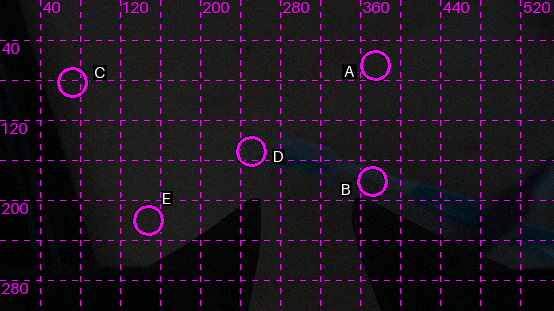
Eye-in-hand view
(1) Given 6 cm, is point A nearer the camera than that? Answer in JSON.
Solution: {"answer": false}
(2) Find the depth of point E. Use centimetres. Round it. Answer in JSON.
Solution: {"answer_cm": 17}
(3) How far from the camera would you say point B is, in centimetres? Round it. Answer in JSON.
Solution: {"answer_cm": 13}
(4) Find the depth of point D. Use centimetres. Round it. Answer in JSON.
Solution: {"answer_cm": 15}
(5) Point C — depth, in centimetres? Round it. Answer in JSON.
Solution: {"answer_cm": 19}
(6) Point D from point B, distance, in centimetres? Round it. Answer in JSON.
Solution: {"answer_cm": 6}
